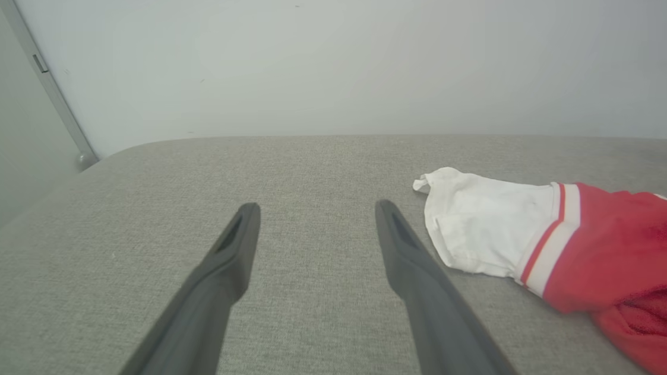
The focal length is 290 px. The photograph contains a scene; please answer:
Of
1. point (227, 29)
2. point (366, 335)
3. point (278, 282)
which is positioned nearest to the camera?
point (366, 335)

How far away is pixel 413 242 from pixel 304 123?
0.558 m

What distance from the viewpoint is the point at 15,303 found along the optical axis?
0.661 ft

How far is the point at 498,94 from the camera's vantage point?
1.796ft

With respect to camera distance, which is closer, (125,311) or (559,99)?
(125,311)

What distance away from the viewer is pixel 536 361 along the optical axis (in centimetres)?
15.3

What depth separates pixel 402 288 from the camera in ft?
0.257

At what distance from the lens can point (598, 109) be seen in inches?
21.49

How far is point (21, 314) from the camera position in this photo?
19.3 cm

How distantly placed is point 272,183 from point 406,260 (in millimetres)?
248

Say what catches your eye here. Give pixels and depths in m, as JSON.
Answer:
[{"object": "garment", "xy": [546, 239], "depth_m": 0.181}, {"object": "pale wall", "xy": [339, 55], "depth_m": 0.533}]

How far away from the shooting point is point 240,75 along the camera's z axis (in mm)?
569

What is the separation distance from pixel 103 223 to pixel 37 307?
9.2 centimetres

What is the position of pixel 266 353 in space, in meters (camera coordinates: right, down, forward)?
(-0.039, 0.096, 0.165)

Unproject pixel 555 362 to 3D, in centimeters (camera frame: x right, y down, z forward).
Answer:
(12.0, 9.5, 15.2)

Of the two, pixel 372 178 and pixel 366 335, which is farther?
pixel 372 178

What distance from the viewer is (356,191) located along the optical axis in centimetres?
28.7

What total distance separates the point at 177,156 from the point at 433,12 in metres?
0.465
